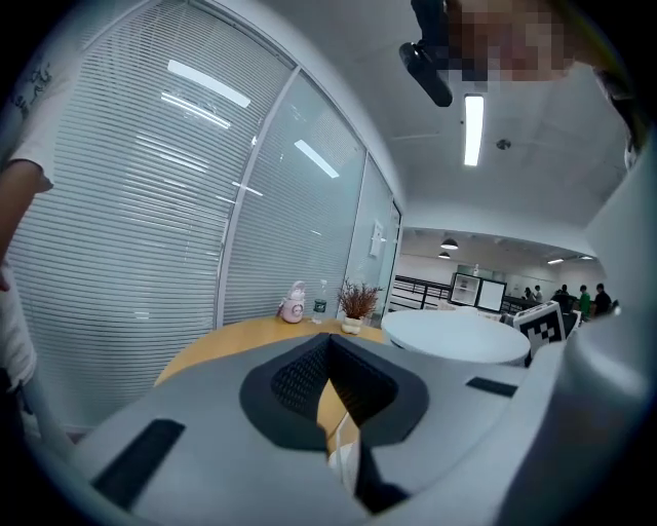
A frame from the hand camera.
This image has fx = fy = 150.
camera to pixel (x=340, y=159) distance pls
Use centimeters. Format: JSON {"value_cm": 113.8}
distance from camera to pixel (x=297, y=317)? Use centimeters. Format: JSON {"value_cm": 72.6}
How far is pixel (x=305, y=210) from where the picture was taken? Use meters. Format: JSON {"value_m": 0.957}
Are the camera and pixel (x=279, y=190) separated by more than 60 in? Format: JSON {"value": false}
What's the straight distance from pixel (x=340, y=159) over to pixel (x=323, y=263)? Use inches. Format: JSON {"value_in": 34.2}
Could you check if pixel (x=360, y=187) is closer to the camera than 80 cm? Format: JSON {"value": false}
